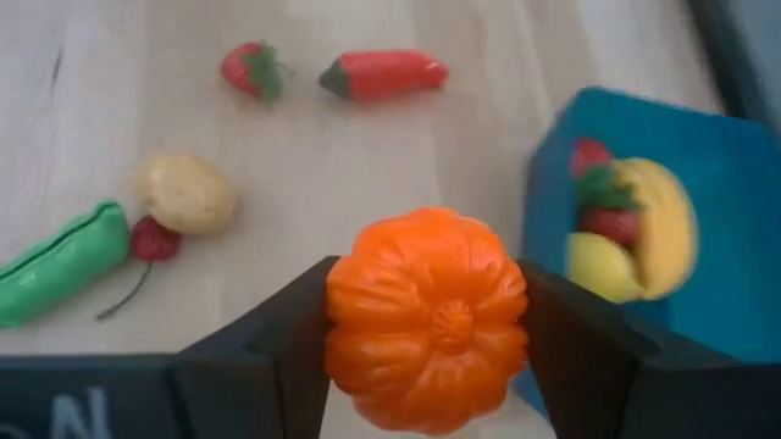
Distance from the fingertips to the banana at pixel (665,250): twenty-one centimetres.
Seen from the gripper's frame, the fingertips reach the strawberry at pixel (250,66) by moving ten centimetres to the left, six centimetres up and sixteen centimetres forward.
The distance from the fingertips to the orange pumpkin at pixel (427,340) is three centimetres.
